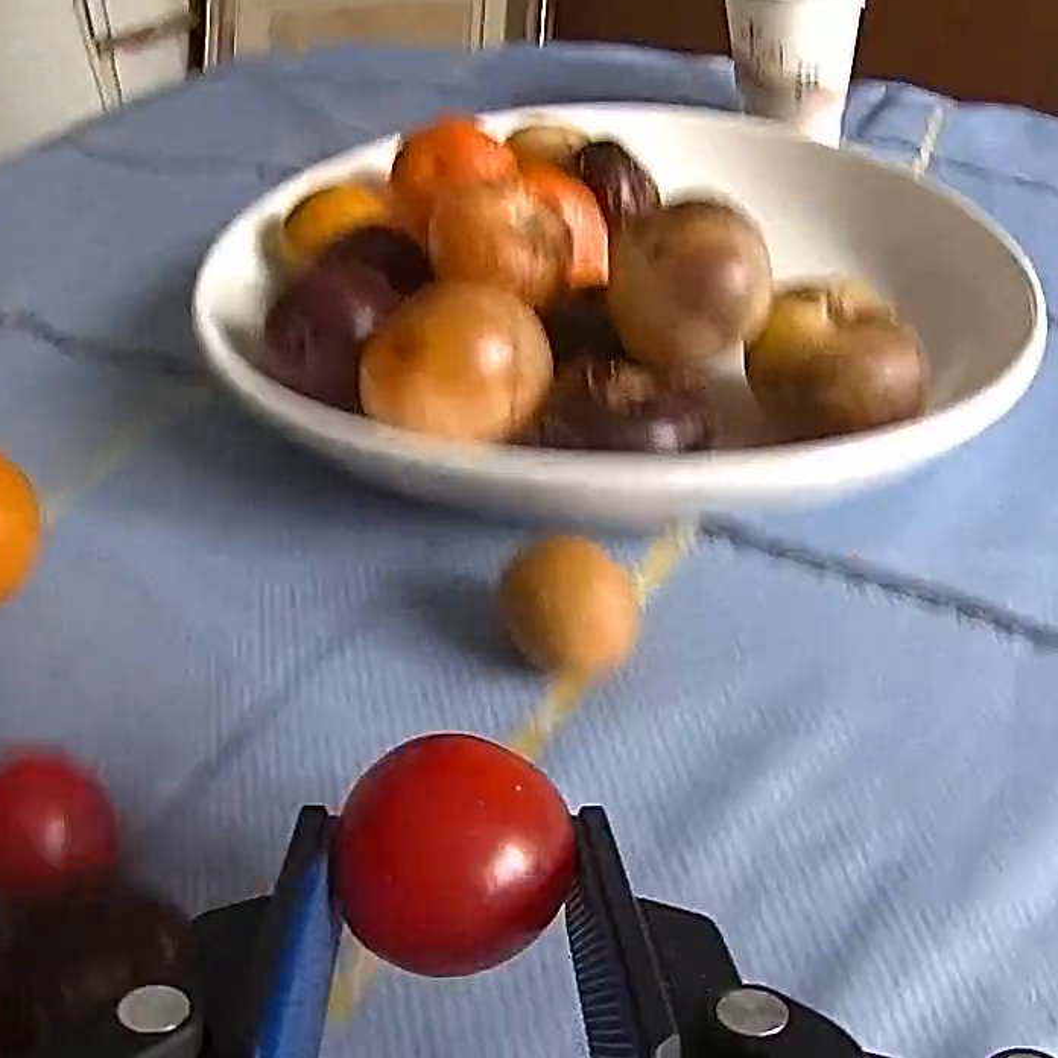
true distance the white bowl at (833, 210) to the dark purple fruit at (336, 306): 20.4 cm.
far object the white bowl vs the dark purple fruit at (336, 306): The white bowl.
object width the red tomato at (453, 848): 3.0 cm.
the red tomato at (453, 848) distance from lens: 10.7 cm.
